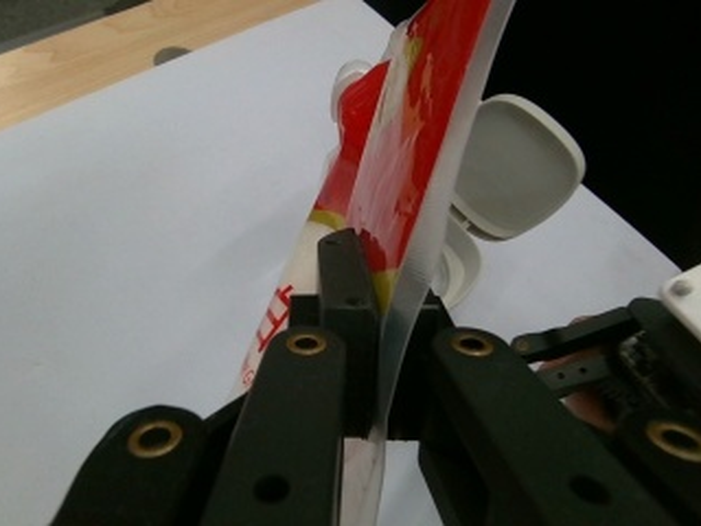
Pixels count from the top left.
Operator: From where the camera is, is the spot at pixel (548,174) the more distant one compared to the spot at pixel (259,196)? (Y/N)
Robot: N
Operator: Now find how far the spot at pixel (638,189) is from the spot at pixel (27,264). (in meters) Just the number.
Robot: 1.187
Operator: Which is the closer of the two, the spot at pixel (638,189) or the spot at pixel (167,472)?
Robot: spot at pixel (167,472)
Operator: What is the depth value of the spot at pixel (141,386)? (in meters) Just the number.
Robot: 0.284
